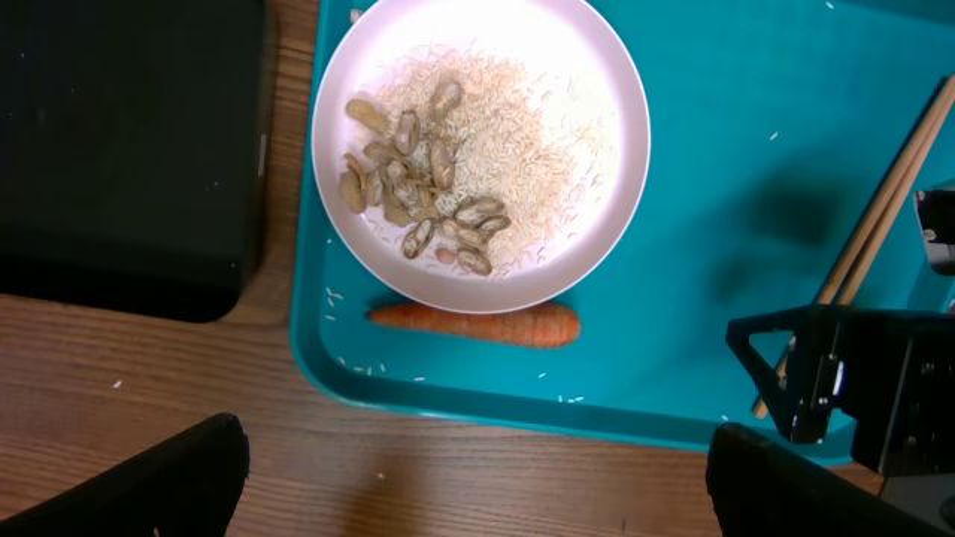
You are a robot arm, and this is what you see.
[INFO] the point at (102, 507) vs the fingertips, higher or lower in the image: Lower.
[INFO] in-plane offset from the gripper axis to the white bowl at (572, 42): 5 centimeters right, 7 centimeters up.
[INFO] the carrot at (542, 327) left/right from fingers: 4 centimeters right.
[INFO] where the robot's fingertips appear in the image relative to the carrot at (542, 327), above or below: Below.
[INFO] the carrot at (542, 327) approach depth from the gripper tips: 17 centimeters.
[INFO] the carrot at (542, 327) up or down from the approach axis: Down.
